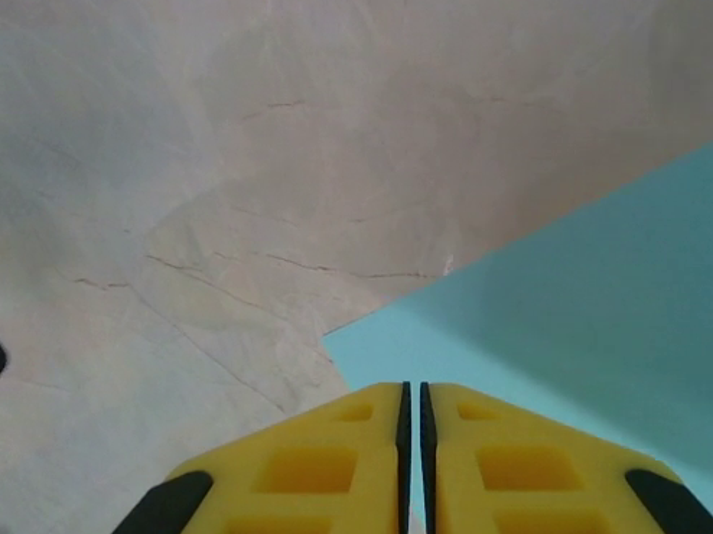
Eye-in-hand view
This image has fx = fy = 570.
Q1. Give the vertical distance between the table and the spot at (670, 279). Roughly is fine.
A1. ~0 millimeters

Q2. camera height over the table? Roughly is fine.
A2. ~86 millimeters

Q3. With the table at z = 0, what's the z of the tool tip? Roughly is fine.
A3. ~19 millimeters

